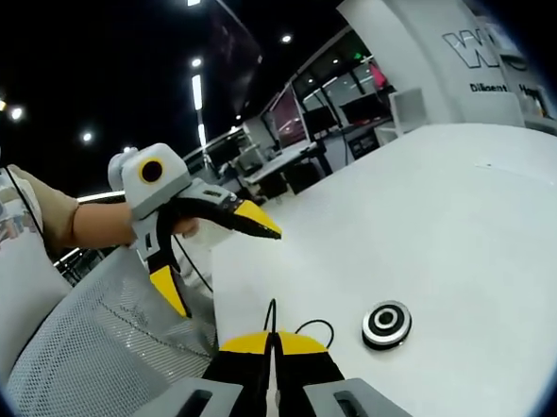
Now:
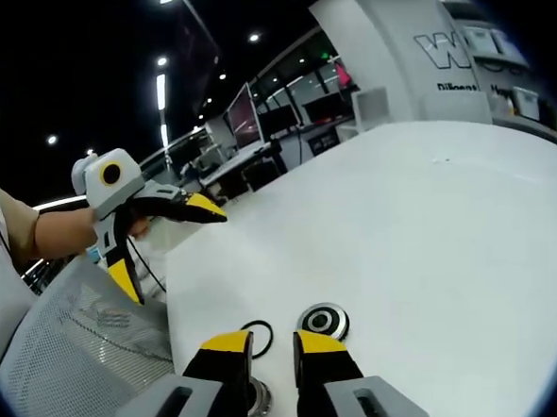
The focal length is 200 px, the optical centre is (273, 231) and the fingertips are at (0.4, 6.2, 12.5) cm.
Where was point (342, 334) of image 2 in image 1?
[403, 335]
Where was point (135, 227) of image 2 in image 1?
[180, 227]
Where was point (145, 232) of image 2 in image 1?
[193, 231]
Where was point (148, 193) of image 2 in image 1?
[194, 194]
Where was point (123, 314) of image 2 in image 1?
[165, 310]
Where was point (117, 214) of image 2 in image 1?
[160, 214]
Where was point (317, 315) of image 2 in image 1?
[383, 312]
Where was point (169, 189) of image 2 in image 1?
[217, 191]
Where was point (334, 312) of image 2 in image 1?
[400, 310]
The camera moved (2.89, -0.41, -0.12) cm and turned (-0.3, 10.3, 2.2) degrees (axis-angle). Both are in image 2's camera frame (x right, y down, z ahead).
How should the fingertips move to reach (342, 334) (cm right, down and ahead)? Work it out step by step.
Same point in image 1: (403, 335)
Lens distortion: too large to triangulate
Depth ≈ 13.1 cm
Right of the camera ≈ 5.2 cm
Down from the camera ≈ 7.8 cm
Offset = (right, down, depth) − fingertips = (5.2, 7.8, 13.1) − (0.4, 6.2, 12.5) = (4.8, 1.6, 0.6) cm
Would the fingertips close on that exact spot? maybe
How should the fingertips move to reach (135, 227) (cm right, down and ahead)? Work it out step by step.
Same point in image 1: (180, 227)
Lens distortion: too large to triangulate
Depth ≈ 22.4 cm
Right of the camera ≈ -18.6 cm
Down from the camera ≈ -0.5 cm
Offset = (right, down, depth) − fingertips = (-18.6, -0.5, 22.4) − (0.4, 6.2, 12.5) = (-19.0, -6.7, 9.9) cm
Would the fingertips close on that exact spot? no
